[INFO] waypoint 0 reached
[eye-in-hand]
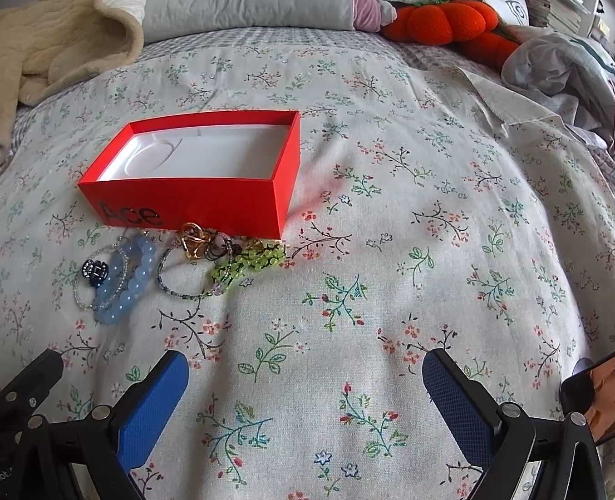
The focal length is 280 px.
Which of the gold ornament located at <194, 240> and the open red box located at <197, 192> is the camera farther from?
the gold ornament

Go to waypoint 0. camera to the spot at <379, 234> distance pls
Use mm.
about 220 millimetres

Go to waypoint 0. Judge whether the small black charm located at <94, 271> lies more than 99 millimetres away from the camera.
yes

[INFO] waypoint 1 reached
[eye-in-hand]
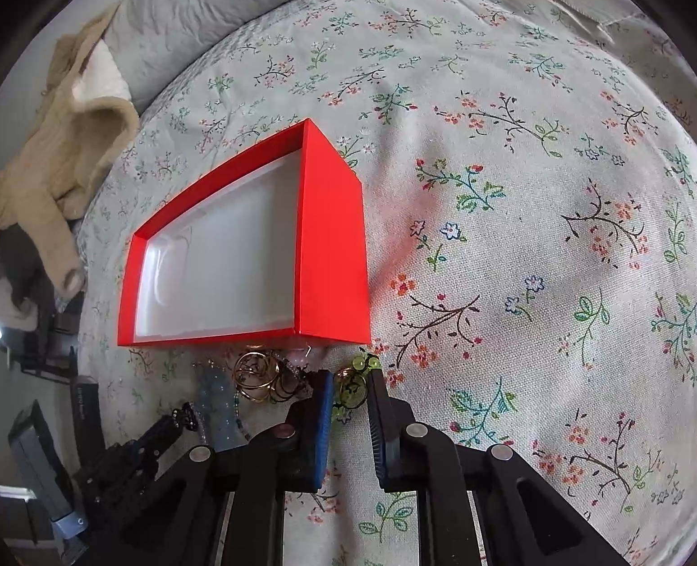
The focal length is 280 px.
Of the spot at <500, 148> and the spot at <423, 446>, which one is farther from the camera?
the spot at <500, 148>

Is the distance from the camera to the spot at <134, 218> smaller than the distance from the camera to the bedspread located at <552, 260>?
no

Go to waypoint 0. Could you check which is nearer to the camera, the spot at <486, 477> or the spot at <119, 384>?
the spot at <486, 477>

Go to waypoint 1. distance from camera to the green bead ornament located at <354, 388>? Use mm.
about 129 millimetres

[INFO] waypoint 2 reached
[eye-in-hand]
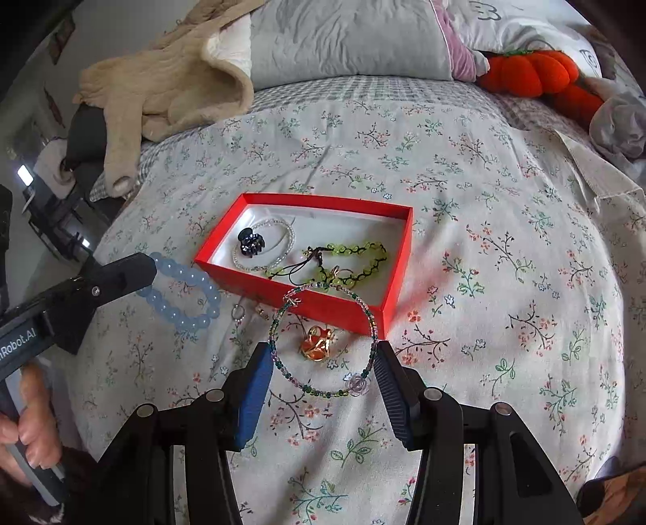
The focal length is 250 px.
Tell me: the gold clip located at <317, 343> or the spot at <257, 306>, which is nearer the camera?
the gold clip located at <317, 343>

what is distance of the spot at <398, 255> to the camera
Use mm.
about 160 millimetres

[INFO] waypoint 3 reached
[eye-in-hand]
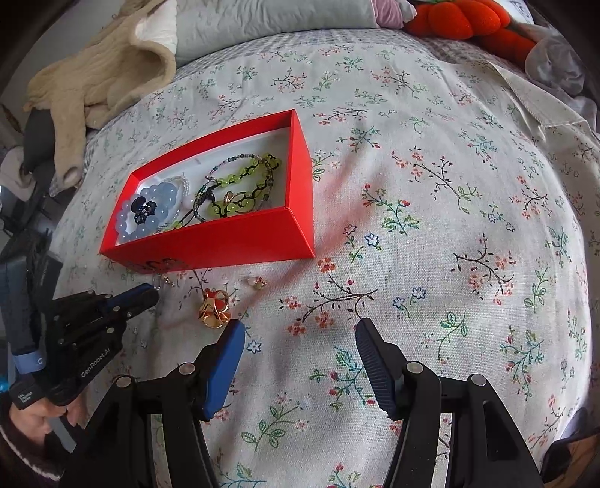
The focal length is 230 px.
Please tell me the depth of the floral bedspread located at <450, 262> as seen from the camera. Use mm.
about 135 millimetres

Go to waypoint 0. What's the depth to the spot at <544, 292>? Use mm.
about 185 millimetres

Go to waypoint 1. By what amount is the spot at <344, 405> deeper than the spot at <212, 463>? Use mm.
about 71 millimetres

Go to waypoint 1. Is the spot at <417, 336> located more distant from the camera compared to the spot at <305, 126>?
yes

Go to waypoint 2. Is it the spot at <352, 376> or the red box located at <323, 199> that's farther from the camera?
the red box located at <323, 199>

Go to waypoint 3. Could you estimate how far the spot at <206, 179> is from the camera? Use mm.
about 161 millimetres

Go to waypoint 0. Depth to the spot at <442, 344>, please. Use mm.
about 168 millimetres

